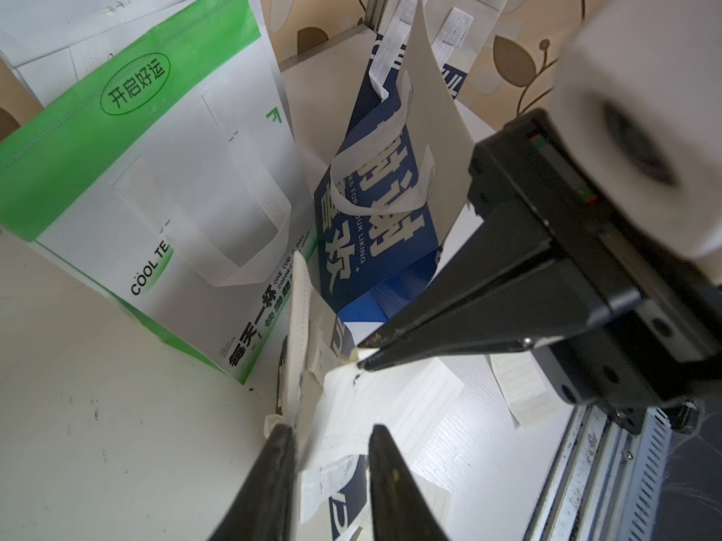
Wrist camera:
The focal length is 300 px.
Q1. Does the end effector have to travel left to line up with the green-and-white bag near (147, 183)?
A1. Yes.

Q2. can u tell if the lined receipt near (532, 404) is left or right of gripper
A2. Right, no doubt.

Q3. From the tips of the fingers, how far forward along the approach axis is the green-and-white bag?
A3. About 12.6 cm along the axis.

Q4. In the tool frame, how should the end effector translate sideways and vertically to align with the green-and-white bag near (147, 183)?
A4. The gripper should go 11.3 cm left and 4.9 cm up.

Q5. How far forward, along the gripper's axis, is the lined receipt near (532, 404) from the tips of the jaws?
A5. Something like 22.5 cm.

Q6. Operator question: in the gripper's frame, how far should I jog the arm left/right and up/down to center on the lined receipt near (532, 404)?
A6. In the tool frame, pointing the fingers straight at the lined receipt near (532, 404) calls for a shift of 27.3 cm right and 24.9 cm down.

